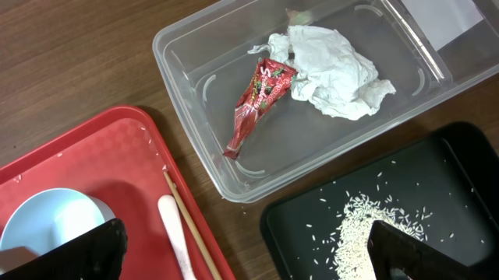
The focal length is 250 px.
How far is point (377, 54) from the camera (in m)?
0.340
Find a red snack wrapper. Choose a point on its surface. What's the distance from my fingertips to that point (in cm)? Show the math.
Where the fingertips would meet: pixel (246, 232), depth ≈ 9.5 cm
Red snack wrapper: pixel (274, 75), depth ≈ 31.6 cm
Forward = object depth - fingertip depth = 31.6 - 9.5 = 22.1 cm
Right of the fingertips ≈ 3.5 cm
Down from the fingertips ≈ -11.5 cm
Distance = √(forward² + right² + down²) = √(22.1² + 3.5² + (-11.5)²) = 25.2 cm
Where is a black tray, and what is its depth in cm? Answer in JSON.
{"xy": [446, 166], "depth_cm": 31.1}
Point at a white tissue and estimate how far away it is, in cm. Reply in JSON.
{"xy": [337, 82], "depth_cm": 27.5}
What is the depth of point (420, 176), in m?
0.309
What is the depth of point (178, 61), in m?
0.286
